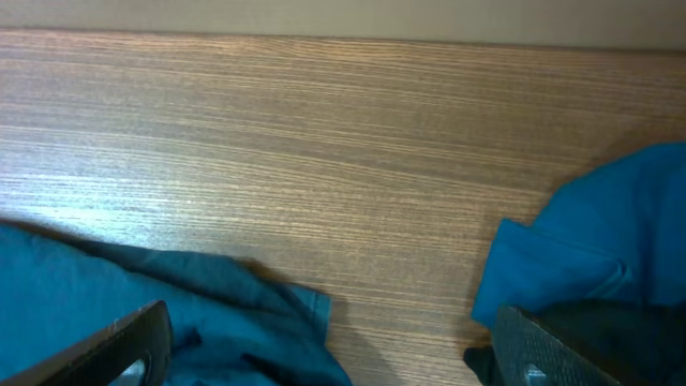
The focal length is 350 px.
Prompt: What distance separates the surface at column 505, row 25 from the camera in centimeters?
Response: 28.9 cm

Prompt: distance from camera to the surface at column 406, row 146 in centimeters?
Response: 28.7 cm

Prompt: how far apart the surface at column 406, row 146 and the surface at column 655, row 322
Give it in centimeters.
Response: 20.1 cm

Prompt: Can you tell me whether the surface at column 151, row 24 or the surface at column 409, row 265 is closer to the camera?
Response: the surface at column 409, row 265

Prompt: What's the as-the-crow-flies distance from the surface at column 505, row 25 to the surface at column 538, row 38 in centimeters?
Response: 3.9 cm

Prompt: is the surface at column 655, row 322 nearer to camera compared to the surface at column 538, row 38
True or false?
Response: true

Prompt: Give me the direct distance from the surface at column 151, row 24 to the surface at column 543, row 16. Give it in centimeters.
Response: 33.2 cm

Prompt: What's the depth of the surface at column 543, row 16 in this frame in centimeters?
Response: 27.7 cm

